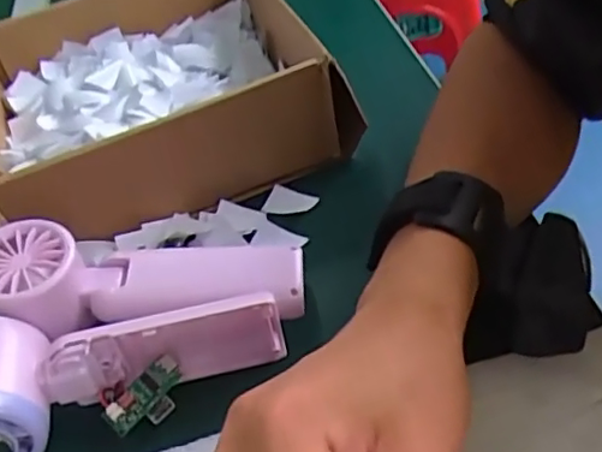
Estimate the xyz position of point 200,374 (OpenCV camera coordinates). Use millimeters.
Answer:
(-49, 72, 329)

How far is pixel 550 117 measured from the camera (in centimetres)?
37.0

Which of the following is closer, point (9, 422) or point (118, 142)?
point (9, 422)

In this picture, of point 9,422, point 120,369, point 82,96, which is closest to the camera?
point 9,422

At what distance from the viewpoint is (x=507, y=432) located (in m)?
0.282

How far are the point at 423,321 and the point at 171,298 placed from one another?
5.78 inches

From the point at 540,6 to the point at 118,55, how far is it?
0.305 meters

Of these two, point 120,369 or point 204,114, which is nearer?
point 120,369

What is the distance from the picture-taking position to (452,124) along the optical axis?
364mm

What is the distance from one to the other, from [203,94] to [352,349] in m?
0.260

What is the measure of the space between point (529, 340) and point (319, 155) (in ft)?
0.608

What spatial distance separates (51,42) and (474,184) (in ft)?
1.138

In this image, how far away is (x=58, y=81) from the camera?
1.598 feet

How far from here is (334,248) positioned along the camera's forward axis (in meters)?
0.406

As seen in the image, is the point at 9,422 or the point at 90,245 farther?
the point at 90,245

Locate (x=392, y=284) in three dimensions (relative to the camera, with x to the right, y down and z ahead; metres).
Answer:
(0.037, 0.024, 0.276)

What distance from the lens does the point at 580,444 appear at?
27.4 centimetres

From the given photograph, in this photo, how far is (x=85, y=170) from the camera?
36.1cm

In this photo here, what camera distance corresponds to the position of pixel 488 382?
11.81 inches

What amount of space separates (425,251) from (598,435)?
0.100 metres

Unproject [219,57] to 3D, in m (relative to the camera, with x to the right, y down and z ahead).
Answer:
(-0.060, -0.124, 0.499)

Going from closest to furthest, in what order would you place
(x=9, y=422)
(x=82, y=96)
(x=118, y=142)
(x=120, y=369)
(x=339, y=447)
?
1. (x=339, y=447)
2. (x=9, y=422)
3. (x=120, y=369)
4. (x=118, y=142)
5. (x=82, y=96)

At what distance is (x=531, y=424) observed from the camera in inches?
11.16
